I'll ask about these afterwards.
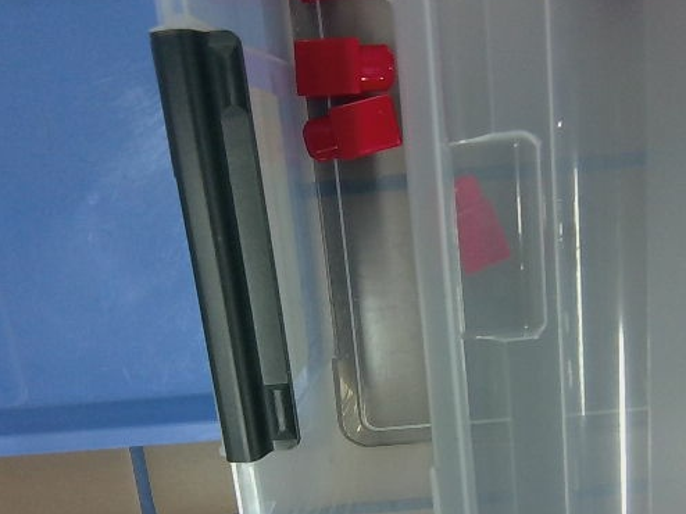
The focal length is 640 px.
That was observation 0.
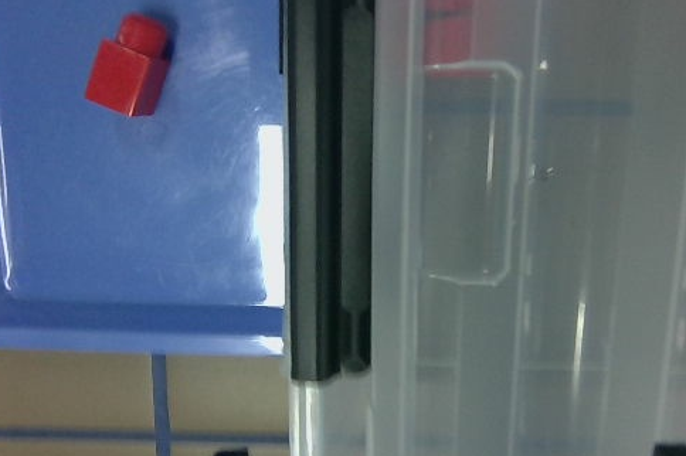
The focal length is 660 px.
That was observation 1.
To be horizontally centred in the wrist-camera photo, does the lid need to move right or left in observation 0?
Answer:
left
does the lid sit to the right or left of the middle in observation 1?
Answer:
left
